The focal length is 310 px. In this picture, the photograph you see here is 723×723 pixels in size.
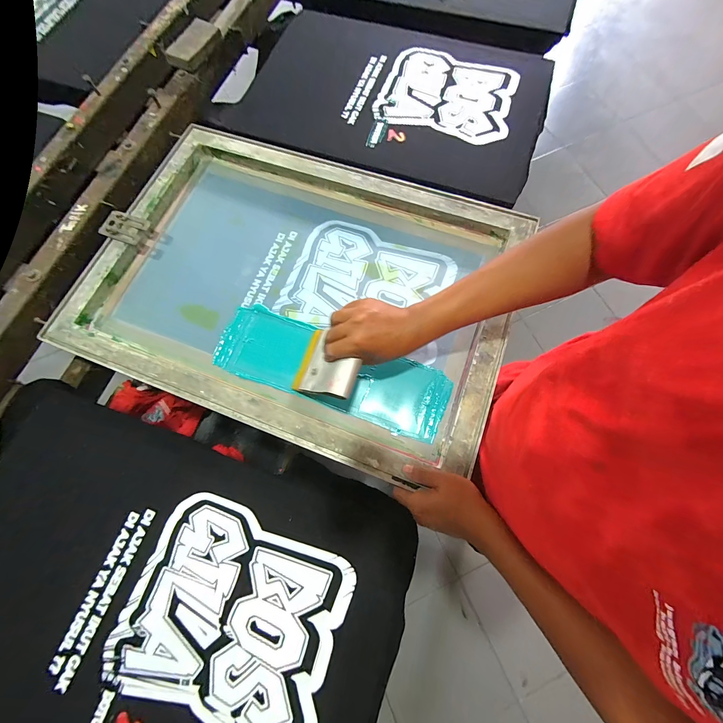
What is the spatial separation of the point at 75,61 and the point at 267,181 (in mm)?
687

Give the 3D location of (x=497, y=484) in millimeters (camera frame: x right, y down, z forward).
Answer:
(162, 146, 373)

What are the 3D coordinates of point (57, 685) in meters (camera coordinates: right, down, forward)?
(-0.361, 0.385, 0.373)

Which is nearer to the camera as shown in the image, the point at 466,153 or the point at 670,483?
the point at 670,483

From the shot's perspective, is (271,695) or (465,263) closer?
(271,695)

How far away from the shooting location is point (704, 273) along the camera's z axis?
20.2cm

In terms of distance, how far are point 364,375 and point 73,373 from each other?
0.503m

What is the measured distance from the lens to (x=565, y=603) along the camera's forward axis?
0.307 m

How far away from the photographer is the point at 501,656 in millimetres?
1076

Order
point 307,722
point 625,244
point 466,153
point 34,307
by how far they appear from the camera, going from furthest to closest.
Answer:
point 466,153 → point 34,307 → point 307,722 → point 625,244

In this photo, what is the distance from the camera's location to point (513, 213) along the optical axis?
20.77 inches

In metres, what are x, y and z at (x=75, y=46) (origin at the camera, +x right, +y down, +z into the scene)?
(-0.704, -0.775, 0.772)

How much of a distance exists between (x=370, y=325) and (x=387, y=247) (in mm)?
230

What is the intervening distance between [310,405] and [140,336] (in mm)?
299

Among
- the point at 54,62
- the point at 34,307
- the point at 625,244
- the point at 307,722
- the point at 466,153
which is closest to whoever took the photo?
the point at 625,244

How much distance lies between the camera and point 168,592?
15.76 inches

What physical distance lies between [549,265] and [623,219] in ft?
0.244

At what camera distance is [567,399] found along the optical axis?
0.939ft

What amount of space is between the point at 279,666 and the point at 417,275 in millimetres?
567

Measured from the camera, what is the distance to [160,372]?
46.2 cm

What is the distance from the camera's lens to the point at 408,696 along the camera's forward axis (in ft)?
3.660

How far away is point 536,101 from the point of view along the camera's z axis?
0.643 metres

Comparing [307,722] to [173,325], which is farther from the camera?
[173,325]
